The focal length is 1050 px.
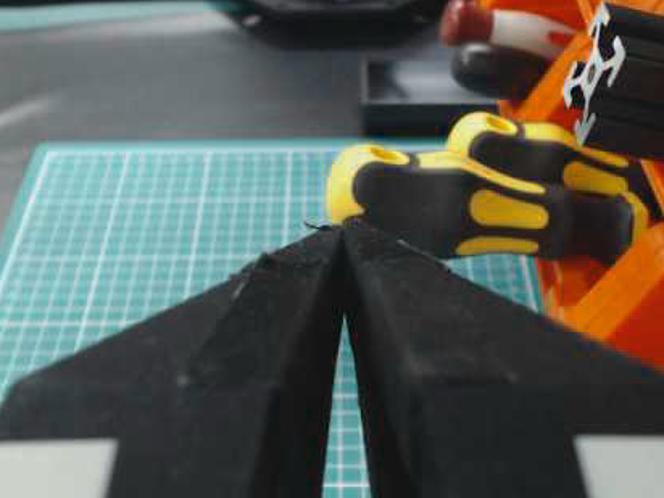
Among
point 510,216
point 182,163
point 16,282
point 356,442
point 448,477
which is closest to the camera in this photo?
point 448,477

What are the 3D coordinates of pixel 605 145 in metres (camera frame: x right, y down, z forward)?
(0.047, -0.018, 0.181)

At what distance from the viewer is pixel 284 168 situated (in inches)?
23.53

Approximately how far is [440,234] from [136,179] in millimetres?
335

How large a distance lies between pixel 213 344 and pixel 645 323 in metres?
0.198

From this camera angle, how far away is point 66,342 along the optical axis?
1.648 ft

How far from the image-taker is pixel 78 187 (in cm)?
59.0

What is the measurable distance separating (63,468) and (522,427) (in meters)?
0.031

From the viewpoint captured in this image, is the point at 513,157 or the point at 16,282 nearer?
the point at 513,157

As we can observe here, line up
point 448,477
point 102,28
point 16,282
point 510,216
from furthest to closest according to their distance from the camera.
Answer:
1. point 102,28
2. point 16,282
3. point 510,216
4. point 448,477

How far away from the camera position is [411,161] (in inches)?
11.59

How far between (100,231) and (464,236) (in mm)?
313

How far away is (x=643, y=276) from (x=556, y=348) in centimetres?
18.8

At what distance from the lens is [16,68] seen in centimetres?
68.4

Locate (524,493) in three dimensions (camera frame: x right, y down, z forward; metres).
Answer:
(0.012, 0.016, 0.067)

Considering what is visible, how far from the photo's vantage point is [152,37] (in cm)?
71.0

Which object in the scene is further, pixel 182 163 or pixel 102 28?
pixel 102 28

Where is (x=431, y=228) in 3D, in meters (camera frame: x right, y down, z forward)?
(0.028, -0.006, 0.292)

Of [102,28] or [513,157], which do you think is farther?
[102,28]

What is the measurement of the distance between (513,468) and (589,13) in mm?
213

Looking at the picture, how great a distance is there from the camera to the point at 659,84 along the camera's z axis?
0.174 m

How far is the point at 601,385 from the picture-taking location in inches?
3.02

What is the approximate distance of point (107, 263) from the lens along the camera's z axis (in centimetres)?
54.2
